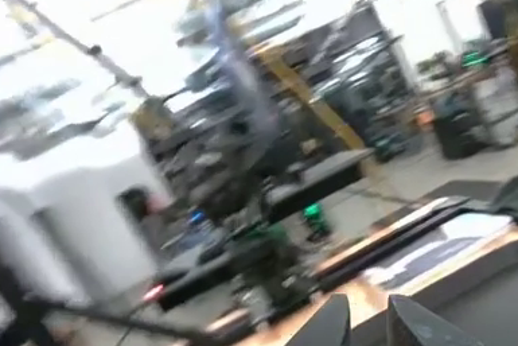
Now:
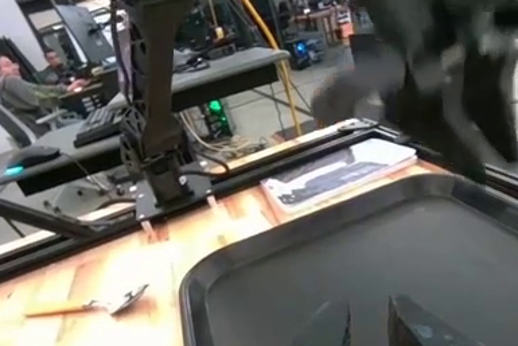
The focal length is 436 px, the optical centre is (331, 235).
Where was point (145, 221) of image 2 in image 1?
[261, 324]
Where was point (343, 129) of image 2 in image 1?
[434, 210]
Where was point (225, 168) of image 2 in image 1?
[326, 265]
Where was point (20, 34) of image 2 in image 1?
[154, 179]
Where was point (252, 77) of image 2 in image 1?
[339, 179]
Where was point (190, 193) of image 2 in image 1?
[296, 293]
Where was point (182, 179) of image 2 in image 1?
[287, 281]
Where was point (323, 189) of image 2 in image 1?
[422, 269]
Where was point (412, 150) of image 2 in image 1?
[506, 217]
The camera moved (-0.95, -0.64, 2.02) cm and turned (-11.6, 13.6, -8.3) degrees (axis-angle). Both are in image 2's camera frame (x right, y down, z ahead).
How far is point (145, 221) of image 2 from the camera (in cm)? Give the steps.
Same point in image 1: (261, 324)
Lens distortion: small
Without the rotation = (261, 324) rotated by (11.6, -13.6, 8.3) degrees = (144, 218)
Shift in y = 218 − 221 = -3 px, too small to triangulate
Estimated depth ≈ 68.4 cm
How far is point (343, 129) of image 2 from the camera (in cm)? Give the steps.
Same point in image 1: (434, 210)
Lens distortion: small
Without the rotation = (434, 210) rotated by (11.6, -13.6, 8.3) degrees = (339, 129)
Shift in x = 339 − 343 = -4 px, too small to triangulate
Estimated depth ≈ 83.8 cm
